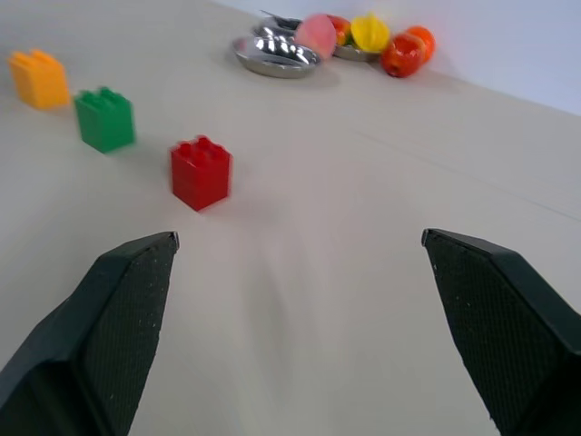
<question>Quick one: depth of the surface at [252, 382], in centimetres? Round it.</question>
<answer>16 centimetres</answer>
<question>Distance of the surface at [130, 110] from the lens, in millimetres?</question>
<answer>294 millimetres</answer>
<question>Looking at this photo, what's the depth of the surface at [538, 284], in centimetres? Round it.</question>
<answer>7 centimetres</answer>
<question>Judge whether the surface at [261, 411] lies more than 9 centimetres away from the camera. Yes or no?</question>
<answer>Yes</answer>
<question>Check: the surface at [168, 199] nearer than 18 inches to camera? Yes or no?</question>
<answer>Yes</answer>
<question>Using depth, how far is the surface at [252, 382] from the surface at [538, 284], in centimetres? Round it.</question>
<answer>13 centimetres</answer>
